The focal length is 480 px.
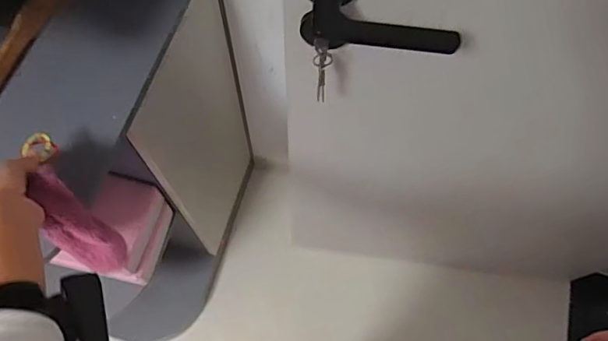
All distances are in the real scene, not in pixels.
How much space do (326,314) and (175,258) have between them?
44.9cm

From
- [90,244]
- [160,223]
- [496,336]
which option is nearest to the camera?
[90,244]

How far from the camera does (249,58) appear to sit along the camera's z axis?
1.009 m

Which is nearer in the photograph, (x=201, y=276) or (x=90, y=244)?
(x=90, y=244)

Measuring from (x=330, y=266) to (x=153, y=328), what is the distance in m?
0.504

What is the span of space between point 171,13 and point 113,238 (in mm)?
356

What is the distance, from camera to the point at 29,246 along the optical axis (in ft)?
1.343

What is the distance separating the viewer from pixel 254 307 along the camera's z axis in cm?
135.4

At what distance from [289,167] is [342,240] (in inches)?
10.24

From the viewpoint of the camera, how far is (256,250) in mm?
1353

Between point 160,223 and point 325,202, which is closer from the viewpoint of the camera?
point 160,223

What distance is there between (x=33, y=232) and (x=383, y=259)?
106.8cm

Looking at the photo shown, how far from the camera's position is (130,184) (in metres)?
0.809

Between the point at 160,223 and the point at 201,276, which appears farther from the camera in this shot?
the point at 201,276

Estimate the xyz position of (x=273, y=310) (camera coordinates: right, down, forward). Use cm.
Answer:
(-8.7, 39.4, 136.0)

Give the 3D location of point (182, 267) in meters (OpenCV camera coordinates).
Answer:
(-0.330, 0.265, 1.315)

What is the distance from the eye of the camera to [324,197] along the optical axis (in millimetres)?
1281

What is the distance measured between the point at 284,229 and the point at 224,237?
164 mm

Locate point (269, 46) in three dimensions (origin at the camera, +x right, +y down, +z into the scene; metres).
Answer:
(-0.069, -0.246, 0.954)

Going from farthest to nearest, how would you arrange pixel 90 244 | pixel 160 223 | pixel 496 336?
pixel 496 336
pixel 160 223
pixel 90 244

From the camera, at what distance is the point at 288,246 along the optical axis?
1.351 m

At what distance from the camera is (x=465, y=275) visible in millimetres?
1332

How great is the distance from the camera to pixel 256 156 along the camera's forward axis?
4.305 feet
